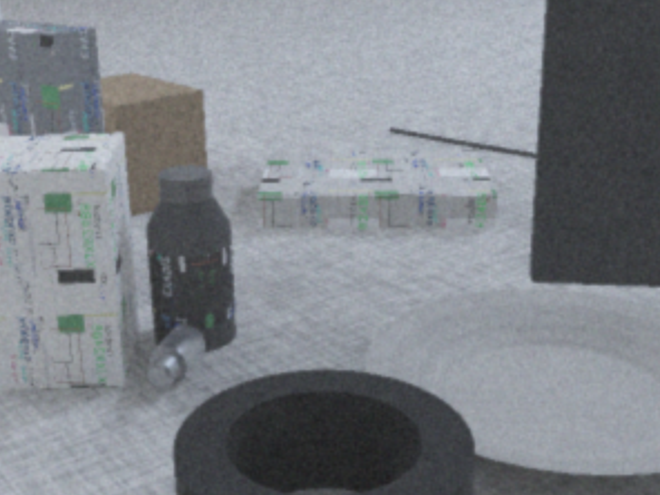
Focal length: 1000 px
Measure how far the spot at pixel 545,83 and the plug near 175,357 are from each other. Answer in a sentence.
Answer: The estimated distance from the plug near 175,357 to the spot at pixel 545,83 is 30.2 centimeters.
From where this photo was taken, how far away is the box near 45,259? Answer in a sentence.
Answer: The box near 45,259 is at a depth of 49.9 centimeters.
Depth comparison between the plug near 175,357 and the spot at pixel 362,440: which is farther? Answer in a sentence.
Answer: As for the plug near 175,357 and the spot at pixel 362,440, the farther away is the plug near 175,357.
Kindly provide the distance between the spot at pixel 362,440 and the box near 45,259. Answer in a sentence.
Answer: Taking depth into account, the spot at pixel 362,440 and the box near 45,259 are 18.8 centimeters apart.
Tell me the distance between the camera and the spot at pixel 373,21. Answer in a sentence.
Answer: The depth of the spot at pixel 373,21 is 178.5 centimeters.
